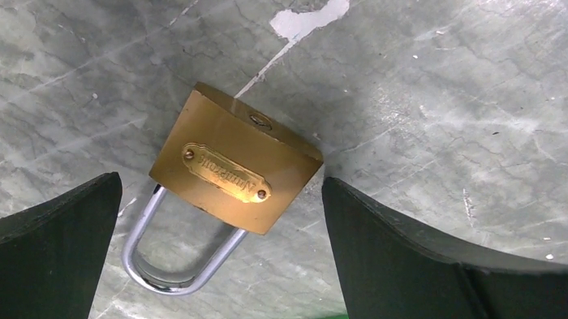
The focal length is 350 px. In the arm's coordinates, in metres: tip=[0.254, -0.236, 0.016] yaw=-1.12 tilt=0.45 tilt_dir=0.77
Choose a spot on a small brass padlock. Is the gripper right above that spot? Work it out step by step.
Small brass padlock: pixel (235, 163)
Going straight down, the gripper lands at: (221, 184)
Gap right in the picture ≈ 0.007 m
Gap up in the picture ≈ 0.015 m
Picture right, in the arm's axes = (cos(yaw), sin(yaw)) = (cos(-1.12), sin(-1.12)) = (0.436, -0.900)
Picture up, in the arm's axes = (-sin(yaw), cos(yaw)) = (0.900, 0.436)
Move = gap right * picture right + gap up * picture up = 0.007 * (0.436, -0.900) + 0.015 * (0.900, 0.436) = (0.017, 0.000) m
Goal = tip + move = (0.254, -0.236) + (0.017, 0.000) = (0.271, -0.236) m
Distance to move = sqrt(0.017^2 + 0.000^2) = 0.017 m
Lined up (within 0.02 m)? 0.017 < 0.02, so yes
